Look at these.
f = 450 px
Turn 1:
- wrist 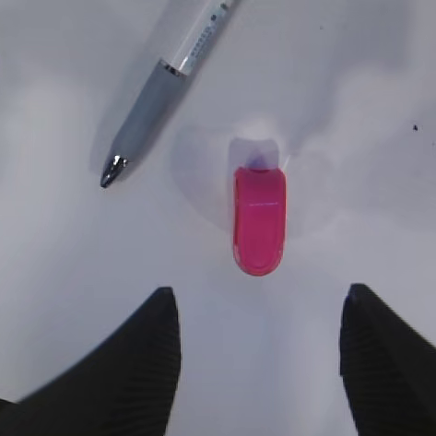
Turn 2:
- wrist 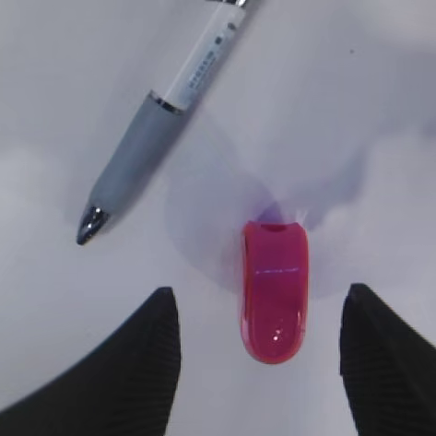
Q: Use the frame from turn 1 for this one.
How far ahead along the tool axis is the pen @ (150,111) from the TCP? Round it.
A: Around 7 cm
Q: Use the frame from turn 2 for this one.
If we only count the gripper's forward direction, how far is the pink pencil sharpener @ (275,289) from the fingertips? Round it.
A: Around 1 cm
